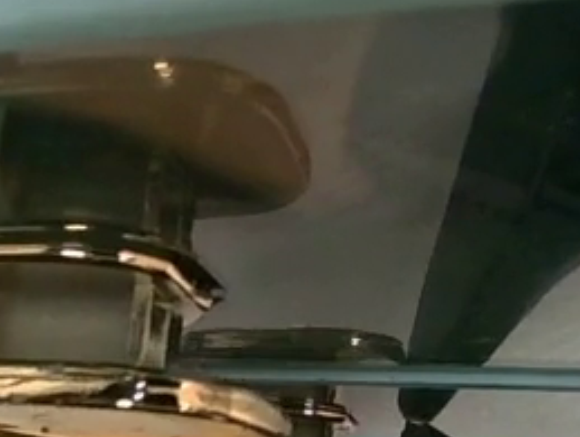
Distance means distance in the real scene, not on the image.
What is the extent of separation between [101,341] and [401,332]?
0.133 feet

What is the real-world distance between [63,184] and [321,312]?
0.119 feet

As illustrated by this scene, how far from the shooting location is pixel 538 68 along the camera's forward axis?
0.167 feet

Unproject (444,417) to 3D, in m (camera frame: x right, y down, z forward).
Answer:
(0.024, 0.031, 0.137)

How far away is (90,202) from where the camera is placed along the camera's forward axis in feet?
0.227

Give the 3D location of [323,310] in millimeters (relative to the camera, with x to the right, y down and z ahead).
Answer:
(3, 10, 94)

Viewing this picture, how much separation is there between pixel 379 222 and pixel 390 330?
3.0 centimetres

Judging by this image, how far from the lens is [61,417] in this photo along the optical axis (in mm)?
70

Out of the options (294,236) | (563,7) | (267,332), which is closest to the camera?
(563,7)

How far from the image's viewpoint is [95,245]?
0.068 m

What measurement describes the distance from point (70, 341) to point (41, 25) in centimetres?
3.0

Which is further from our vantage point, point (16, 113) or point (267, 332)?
point (267, 332)

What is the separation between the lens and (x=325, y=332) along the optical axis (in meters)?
0.101

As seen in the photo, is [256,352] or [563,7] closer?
[563,7]

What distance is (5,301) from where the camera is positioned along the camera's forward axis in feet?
0.231

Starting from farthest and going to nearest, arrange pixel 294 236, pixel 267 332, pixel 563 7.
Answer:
pixel 267 332
pixel 294 236
pixel 563 7

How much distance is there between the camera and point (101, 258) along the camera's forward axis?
6.9 centimetres

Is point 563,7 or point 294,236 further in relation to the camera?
point 294,236

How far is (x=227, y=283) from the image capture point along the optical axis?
0.087 m

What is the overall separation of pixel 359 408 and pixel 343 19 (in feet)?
0.312

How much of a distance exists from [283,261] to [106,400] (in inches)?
0.90

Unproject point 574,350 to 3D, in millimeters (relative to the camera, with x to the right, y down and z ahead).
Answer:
(32, 15, 101)

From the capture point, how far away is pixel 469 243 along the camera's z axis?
0.075 metres
